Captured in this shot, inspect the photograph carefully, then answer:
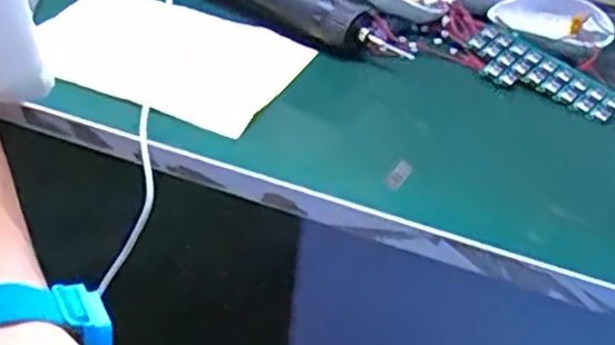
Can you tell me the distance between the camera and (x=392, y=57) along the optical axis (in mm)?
500

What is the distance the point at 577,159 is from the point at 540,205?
2.17 inches

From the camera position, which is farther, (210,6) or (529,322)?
(210,6)

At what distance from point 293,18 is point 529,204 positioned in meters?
0.215

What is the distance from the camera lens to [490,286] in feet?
1.290

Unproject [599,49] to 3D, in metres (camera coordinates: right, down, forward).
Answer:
(0.200, -0.085, 0.511)

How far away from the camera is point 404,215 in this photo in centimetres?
39.4

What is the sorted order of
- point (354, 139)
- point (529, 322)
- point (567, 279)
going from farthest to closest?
point (354, 139) > point (529, 322) > point (567, 279)

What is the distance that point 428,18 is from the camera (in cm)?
53.6

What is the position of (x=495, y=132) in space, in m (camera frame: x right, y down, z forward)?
(0.115, -0.025, 0.457)

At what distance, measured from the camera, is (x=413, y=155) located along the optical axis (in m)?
0.436

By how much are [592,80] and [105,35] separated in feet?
1.205

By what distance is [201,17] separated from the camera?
0.547 metres

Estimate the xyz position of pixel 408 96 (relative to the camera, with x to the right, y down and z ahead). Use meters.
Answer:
(0.066, -0.050, 0.482)

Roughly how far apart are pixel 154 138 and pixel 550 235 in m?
0.222

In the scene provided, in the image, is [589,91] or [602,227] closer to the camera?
[602,227]

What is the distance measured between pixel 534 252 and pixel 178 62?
0.331m

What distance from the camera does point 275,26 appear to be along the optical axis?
1.722 feet

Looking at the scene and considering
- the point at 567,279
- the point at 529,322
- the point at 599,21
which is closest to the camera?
the point at 567,279

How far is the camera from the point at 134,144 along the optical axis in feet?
1.384

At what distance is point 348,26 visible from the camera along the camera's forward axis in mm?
505

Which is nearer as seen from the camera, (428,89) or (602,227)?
(602,227)

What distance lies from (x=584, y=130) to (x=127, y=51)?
35.3 centimetres
